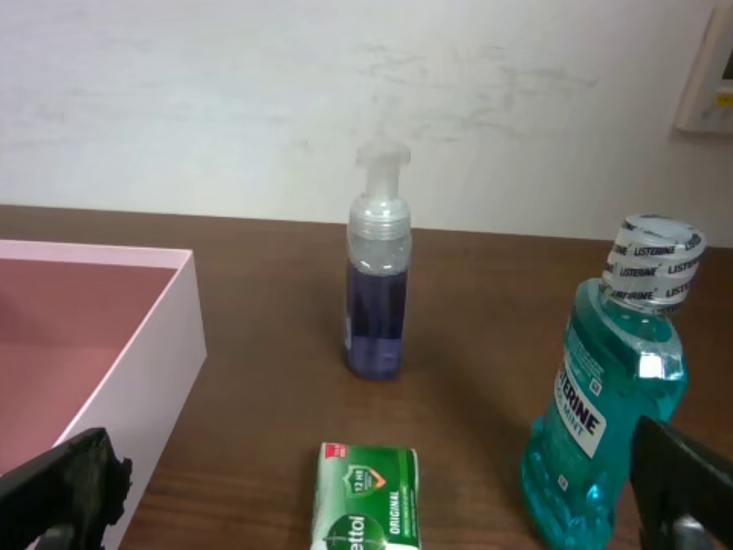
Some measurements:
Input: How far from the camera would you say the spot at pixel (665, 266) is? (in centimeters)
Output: 19.3
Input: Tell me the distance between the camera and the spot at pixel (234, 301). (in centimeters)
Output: 45.7
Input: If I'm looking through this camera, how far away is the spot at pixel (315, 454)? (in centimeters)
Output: 30.9
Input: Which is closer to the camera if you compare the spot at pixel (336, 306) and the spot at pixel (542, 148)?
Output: spot at pixel (336, 306)
